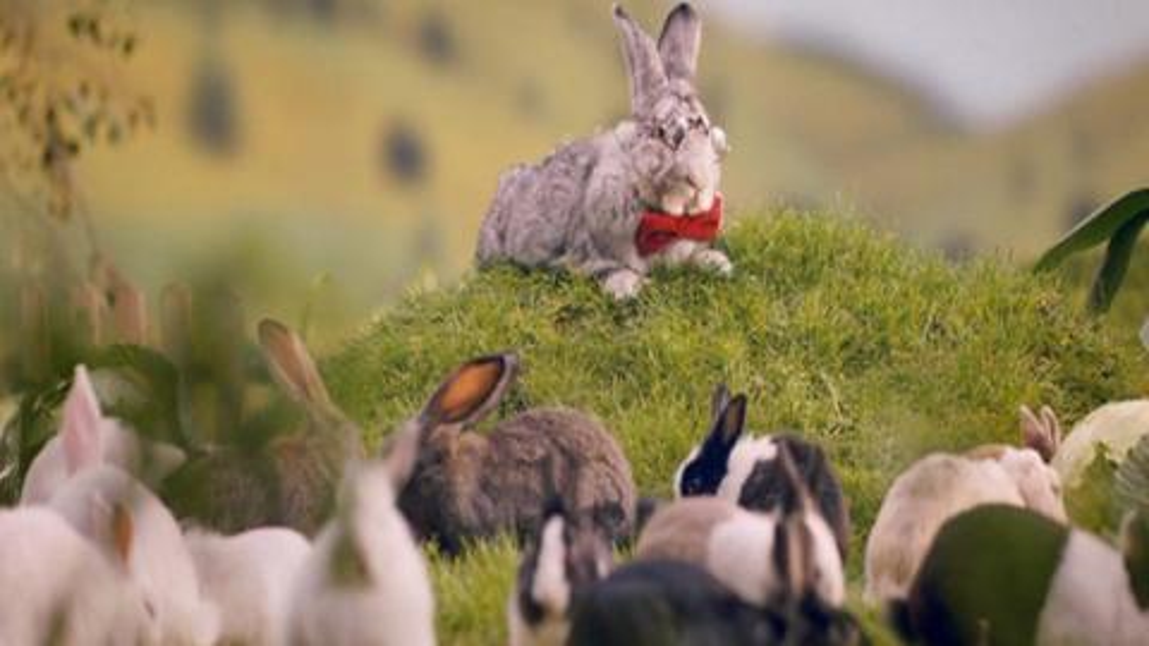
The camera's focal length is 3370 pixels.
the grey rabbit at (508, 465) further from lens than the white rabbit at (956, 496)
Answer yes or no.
Yes.
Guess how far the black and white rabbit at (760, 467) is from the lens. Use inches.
About 164.7 inches.
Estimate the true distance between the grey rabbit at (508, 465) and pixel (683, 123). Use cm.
About 186.6 centimeters.
